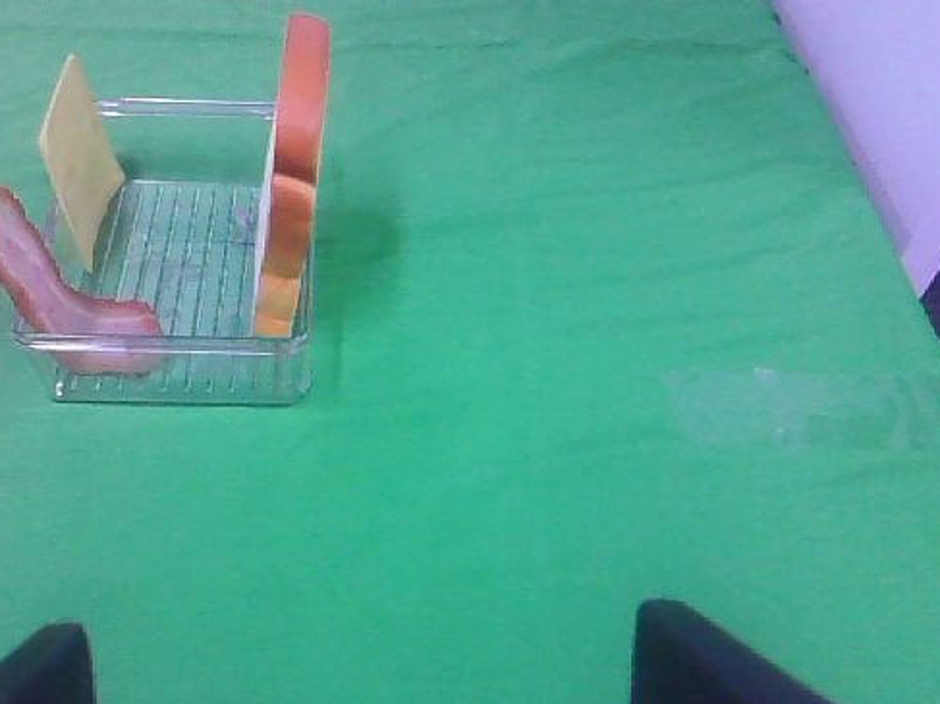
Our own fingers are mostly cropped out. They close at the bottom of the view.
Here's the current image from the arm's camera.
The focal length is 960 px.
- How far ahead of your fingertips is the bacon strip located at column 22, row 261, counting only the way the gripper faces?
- 333mm
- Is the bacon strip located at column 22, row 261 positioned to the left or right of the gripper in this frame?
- Left
